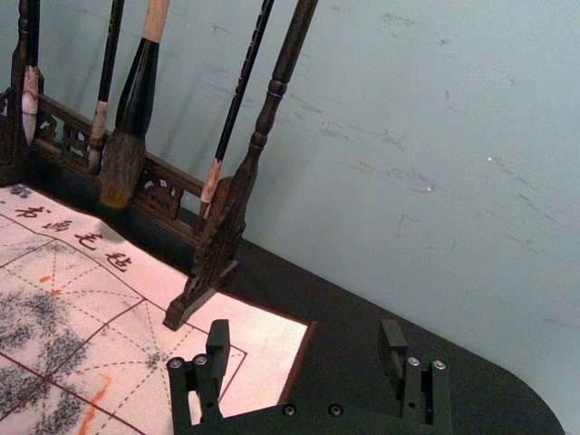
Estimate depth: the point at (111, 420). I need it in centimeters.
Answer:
21.3 cm.
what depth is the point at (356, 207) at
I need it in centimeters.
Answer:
39.9 cm.
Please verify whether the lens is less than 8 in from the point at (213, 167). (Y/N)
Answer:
N.
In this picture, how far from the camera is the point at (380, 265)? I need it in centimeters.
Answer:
41.1 cm.
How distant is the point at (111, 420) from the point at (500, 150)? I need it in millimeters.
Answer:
387 mm.
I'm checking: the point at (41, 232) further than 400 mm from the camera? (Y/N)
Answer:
N.
